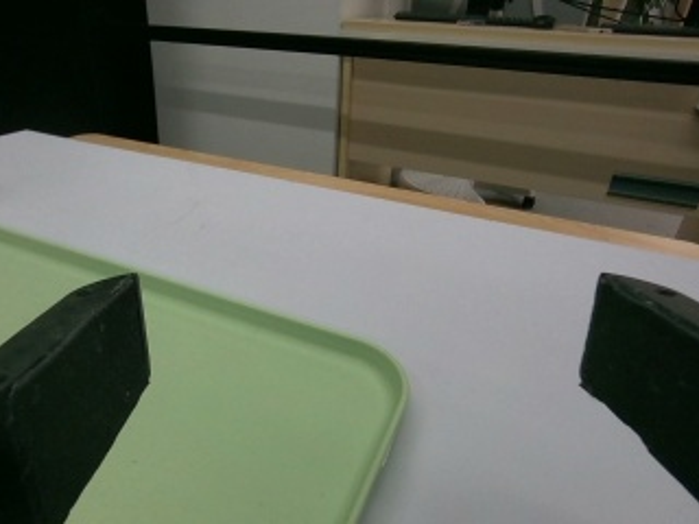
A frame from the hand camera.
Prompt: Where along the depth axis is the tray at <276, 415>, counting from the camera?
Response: ~8.3 inches

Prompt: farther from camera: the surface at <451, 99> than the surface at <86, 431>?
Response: Yes

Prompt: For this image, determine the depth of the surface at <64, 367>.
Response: ~2.4 inches

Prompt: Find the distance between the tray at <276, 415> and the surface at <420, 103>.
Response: ~50.9 inches

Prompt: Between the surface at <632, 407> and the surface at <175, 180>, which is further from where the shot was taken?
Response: The surface at <175, 180>

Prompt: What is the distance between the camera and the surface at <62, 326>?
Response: ~2.6 inches

